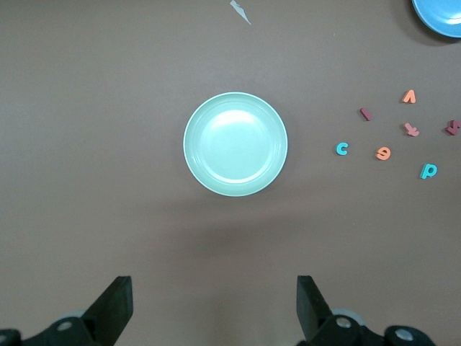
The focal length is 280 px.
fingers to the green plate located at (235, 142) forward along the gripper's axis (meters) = 0.39
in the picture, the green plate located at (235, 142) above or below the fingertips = above
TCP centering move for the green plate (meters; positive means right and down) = (0.02, -0.09)
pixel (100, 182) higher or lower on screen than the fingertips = higher
